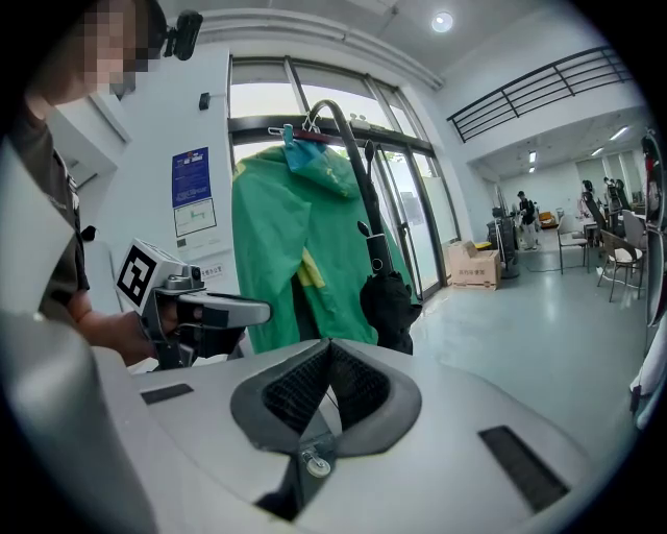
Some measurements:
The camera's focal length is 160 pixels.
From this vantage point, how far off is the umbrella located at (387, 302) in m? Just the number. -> 0.24
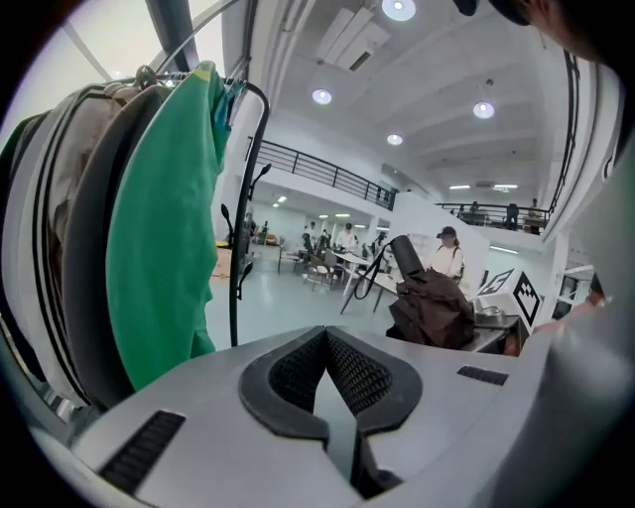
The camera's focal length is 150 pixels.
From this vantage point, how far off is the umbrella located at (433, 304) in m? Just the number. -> 0.13
